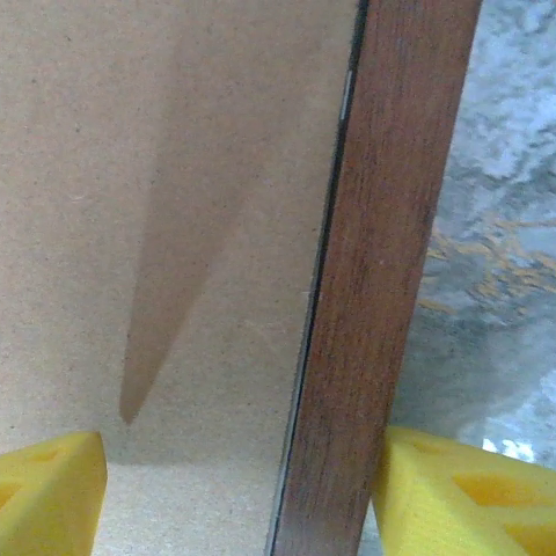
Prompt: In the wrist camera image, what side-to-side and up-down translation aligns the tool tip with the moulding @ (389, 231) (centimeters)? Answer in JSON. Use signs: + is left and down.
Response: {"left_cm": -2.6, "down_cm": -4.7}

Prompt: Is the board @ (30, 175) within a radius of 5 cm around the gripper fingertips? Answer in JSON.
Response: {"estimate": false}

